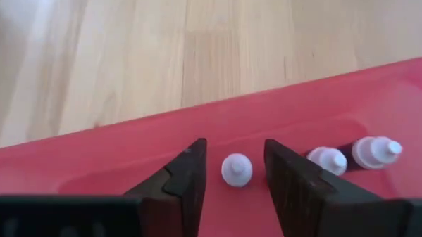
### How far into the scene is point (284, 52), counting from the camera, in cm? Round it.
around 19 cm

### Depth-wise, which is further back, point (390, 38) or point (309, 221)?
point (390, 38)

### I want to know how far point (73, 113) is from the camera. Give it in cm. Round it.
around 18 cm

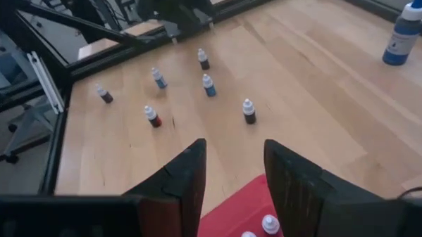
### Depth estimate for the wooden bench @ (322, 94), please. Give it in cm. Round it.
around 38 cm

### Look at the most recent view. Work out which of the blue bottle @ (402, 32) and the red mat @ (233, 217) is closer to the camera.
the red mat

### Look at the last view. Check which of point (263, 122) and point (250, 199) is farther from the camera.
point (263, 122)

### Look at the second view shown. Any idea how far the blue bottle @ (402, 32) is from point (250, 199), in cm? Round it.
around 34 cm

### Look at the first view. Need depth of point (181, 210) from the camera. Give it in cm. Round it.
around 6 cm

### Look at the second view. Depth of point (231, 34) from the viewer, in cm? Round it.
around 57 cm

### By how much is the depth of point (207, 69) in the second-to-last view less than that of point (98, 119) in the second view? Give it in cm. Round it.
31 cm

